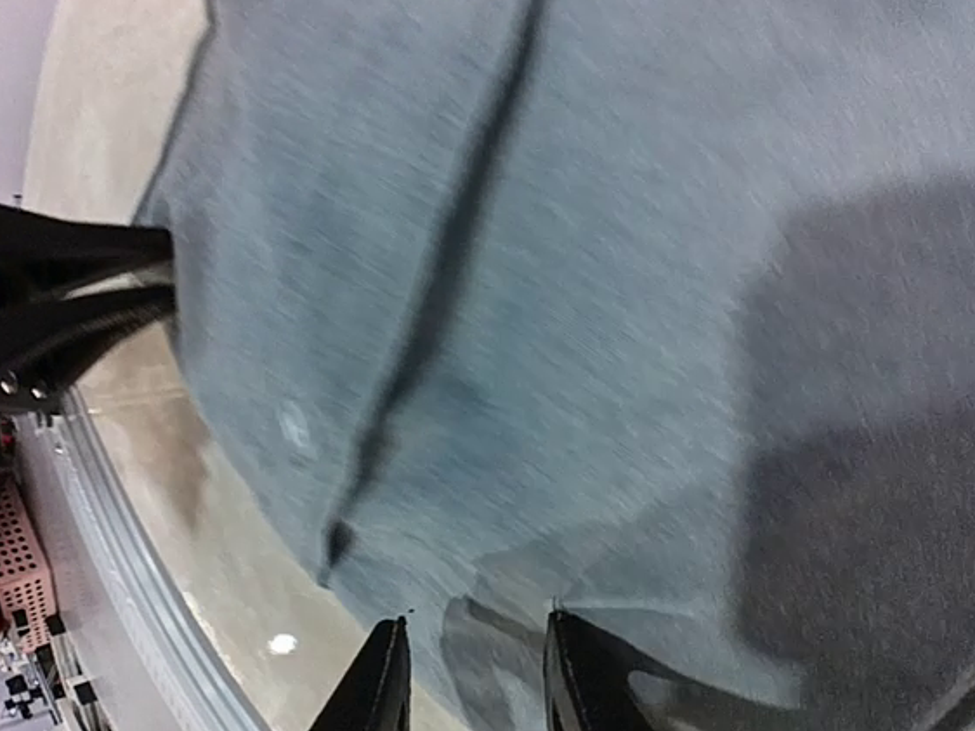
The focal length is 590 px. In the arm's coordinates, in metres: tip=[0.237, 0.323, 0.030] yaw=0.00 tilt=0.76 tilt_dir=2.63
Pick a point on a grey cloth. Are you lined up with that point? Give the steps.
Grey cloth: at (623, 320)
Where the gripper would land if lowered straight down: (513, 620)
Offset right in the picture ≈ 0.023 m
Offset up in the picture ≈ 0.056 m
Picture right, in the arm's axes = (cos(yaw), sin(yaw)) = (cos(0.00), sin(0.00)) = (1.000, 0.000)
Picture up, in the arm's axes = (-sin(yaw), cos(yaw)) = (0.000, 1.000)
Move = offset right * picture right + offset up * picture up = 0.023 * (1.000, 0.000) + 0.056 * (0.000, 1.000) = (0.023, 0.056) m
Target = tip + move = (0.237, 0.323) + (0.023, 0.056) = (0.260, 0.379) m
Length of the move = sqrt(0.023^2 + 0.056^2) = 0.061 m
Lined up (within 0.02 m)? 0.061 >= 0.02, so no
